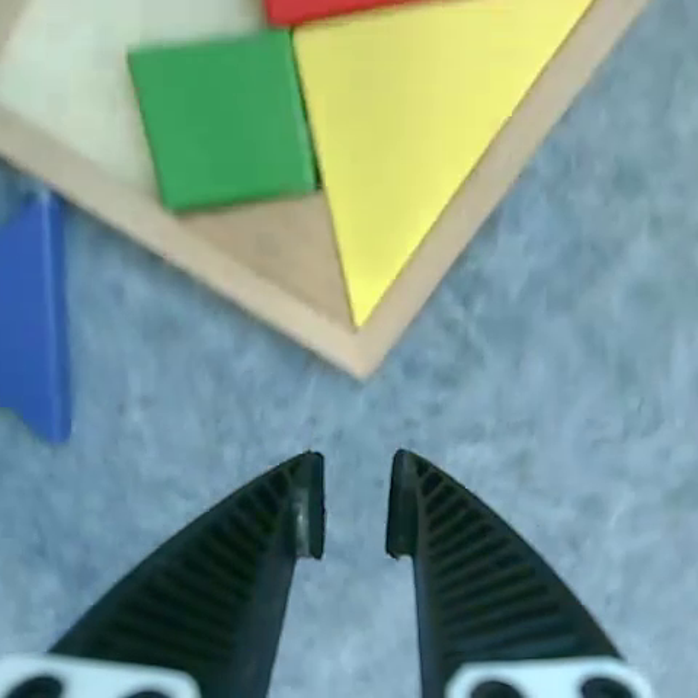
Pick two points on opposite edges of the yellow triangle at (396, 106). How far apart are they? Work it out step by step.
Actual size ≈ 4.8 cm
Endpoints: (293, 34), (475, 162)
Apparent size = √((475 - 293)² + (162 - 34)²) = 223 px
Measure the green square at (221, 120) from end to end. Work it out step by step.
Actual size ≈ 3.5 cm
Endpoints: (146, 131), (303, 110)
Apparent size = √((303 - 146)² + (131 - 110)²) = 158 px
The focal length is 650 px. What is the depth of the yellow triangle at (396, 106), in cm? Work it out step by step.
Distance = focal length × actual size / apparent size = 650 × 4.8 / 223 = 14.0 cm
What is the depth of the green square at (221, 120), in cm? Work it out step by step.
Distance = focal length × actual size / apparent size = 650 × 3.5 / 158 = 14.4 cm
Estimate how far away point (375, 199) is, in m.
0.151
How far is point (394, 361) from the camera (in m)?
0.172
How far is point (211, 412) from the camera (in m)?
0.176
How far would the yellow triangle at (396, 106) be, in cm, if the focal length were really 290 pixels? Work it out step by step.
Distance = focal length × actual size / apparent size = 290 × 4.8 / 223 = 6.2 cm
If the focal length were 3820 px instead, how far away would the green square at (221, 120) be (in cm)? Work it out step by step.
Distance = focal length × actual size / apparent size = 3820 × 3.5 / 158 = 84.6 cm
